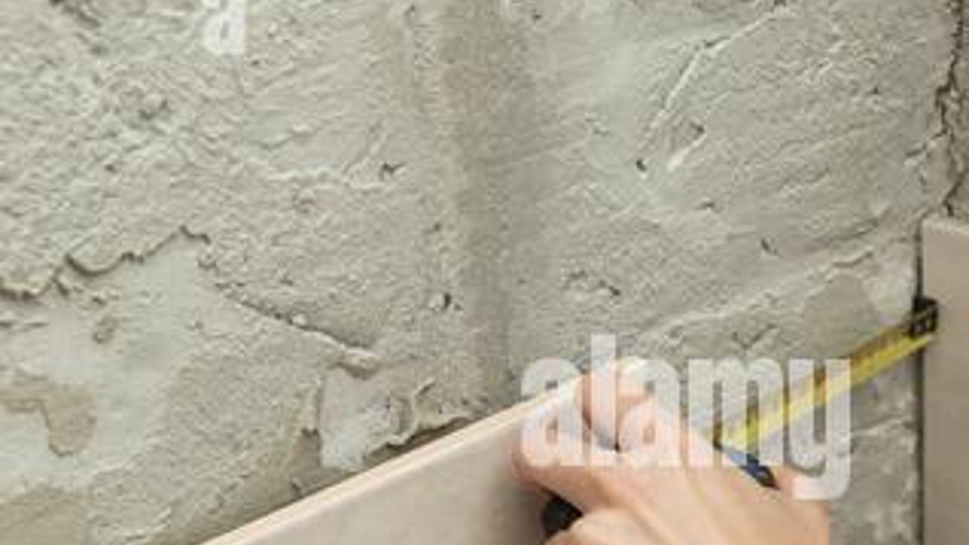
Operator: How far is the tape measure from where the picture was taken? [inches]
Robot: About 46.7 in.
